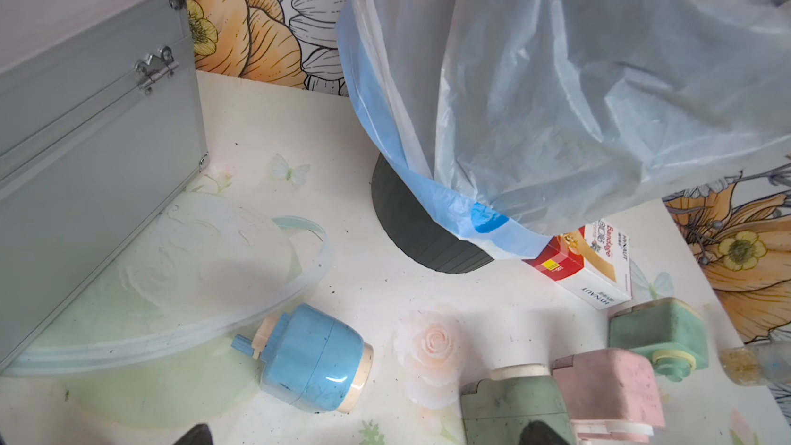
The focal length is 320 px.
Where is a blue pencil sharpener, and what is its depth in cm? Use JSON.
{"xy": [315, 353], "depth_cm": 20.8}
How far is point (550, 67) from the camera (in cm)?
15.7
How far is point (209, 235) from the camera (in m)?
0.30
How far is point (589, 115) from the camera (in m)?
0.16
